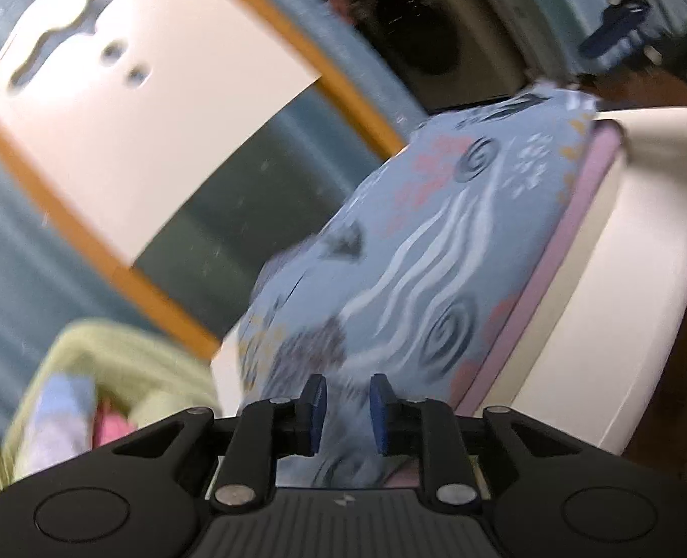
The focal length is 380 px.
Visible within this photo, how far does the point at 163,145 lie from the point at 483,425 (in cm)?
40.8

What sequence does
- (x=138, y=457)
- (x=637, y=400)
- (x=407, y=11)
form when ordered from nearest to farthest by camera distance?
(x=138, y=457) < (x=637, y=400) < (x=407, y=11)

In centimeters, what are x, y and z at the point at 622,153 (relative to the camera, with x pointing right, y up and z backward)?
(16.1, 7.6, -16.5)

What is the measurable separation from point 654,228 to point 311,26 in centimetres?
64.4

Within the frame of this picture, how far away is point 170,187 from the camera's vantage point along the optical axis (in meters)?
0.373

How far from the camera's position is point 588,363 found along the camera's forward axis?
119mm

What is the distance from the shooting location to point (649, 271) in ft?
0.399

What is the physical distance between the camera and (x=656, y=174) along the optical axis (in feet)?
0.478

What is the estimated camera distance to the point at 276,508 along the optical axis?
0.056 m

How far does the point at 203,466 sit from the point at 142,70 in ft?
1.429

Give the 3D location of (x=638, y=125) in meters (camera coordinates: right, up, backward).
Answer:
(0.193, 0.106, -0.175)

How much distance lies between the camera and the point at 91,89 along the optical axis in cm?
31.4

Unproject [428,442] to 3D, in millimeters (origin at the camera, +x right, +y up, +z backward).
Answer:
(19, -37, -77)

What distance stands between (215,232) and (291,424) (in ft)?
1.985

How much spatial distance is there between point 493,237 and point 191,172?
1.115ft

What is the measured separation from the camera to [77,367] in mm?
442

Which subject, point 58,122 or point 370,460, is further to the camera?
point 58,122

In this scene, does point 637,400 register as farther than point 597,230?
No

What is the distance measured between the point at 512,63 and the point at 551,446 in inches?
61.59

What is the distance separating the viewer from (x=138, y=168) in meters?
0.356

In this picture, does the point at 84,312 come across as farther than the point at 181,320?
Yes

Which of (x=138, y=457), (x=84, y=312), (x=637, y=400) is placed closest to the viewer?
(x=138, y=457)

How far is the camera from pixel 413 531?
0.049 metres
